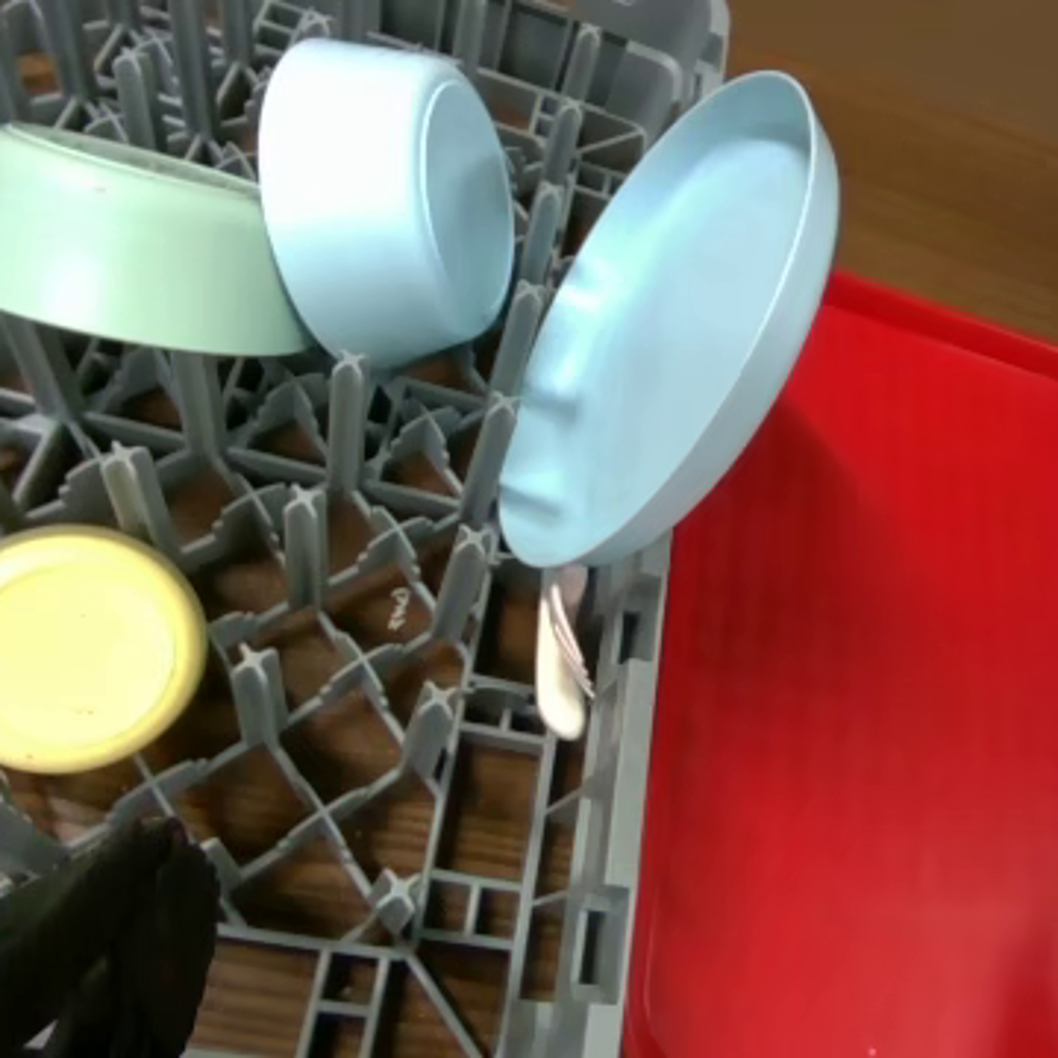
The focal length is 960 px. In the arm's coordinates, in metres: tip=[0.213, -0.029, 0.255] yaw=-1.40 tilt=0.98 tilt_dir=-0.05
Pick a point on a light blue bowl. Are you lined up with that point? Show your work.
Light blue bowl: pixel (674, 333)
Going straight down, the gripper lands at: (429, 979)
Offset right in the image ~ 0.058 m
Offset up in the image ~ 0.220 m
Image right, in the arm's axes = (cos(yaw), sin(yaw)) = (cos(-1.40), sin(-1.40)) = (0.170, -0.985)
Image up, in the arm's axes = (-sin(yaw), cos(yaw)) = (0.985, 0.170)
Move = offset right * image right + offset up * image up = 0.058 * (0.170, -0.985) + 0.220 * (0.985, 0.170) = (0.227, -0.020) m
New position = tip + move = (0.213, -0.029) + (0.227, -0.020) = (0.440, -0.049) m
Length of the move = sqrt(0.227**2 + (-0.020)**2) = 0.228 m
Lined up (within 0.02 m)? 0.228 >= 0.02, so no
